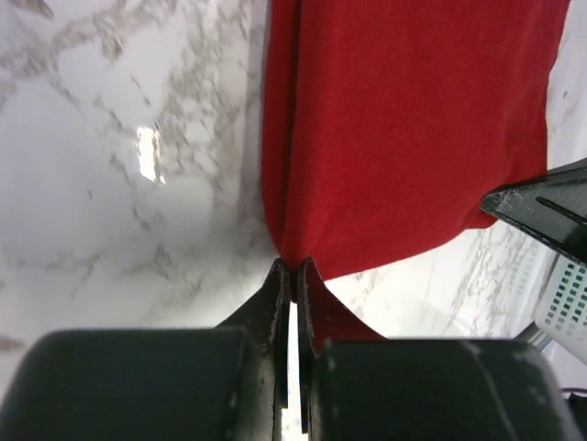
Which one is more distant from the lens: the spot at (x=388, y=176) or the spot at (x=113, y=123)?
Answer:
Probably the spot at (x=388, y=176).
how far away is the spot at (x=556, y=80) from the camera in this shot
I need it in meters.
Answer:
The spot at (x=556, y=80) sits about 0.301 m away.
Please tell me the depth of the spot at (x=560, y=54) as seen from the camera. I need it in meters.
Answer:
0.290 m from the camera.
